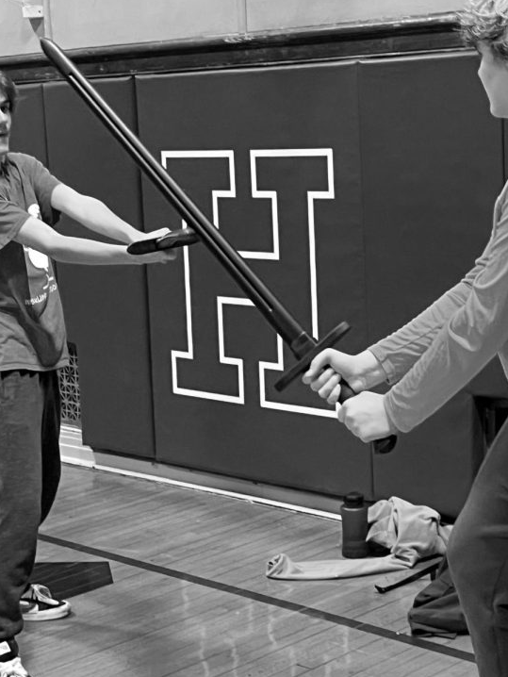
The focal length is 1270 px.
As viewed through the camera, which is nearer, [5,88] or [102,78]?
[5,88]

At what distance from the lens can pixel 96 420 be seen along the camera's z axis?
5.57 m

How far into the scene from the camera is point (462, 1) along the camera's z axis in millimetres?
4052

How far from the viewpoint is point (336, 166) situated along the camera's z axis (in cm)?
447

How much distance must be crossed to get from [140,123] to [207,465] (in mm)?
1400

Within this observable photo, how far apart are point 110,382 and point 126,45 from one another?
1.42 meters

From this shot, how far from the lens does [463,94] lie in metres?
4.04

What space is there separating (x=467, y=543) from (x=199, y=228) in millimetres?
969

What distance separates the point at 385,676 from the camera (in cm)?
336

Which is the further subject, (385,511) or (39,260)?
(385,511)

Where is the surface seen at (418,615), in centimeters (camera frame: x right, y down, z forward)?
(48, 80, 367)

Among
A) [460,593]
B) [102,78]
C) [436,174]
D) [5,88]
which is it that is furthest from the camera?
[102,78]

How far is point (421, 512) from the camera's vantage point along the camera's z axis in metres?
4.28

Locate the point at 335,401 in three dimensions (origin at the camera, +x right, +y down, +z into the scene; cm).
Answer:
(17, 13, 265)

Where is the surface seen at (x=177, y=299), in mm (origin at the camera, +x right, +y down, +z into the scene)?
(-308, -158, 5133)

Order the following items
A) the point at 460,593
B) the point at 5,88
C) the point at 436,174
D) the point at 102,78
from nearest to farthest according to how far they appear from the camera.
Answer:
the point at 460,593
the point at 5,88
the point at 436,174
the point at 102,78

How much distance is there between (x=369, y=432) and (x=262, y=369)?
8.17 ft

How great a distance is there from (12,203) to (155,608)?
138cm

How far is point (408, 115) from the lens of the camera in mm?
4207

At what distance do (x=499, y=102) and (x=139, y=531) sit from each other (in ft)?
9.37

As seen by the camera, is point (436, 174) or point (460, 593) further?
point (436, 174)

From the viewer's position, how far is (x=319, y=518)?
476 centimetres

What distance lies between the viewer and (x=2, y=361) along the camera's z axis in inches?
130
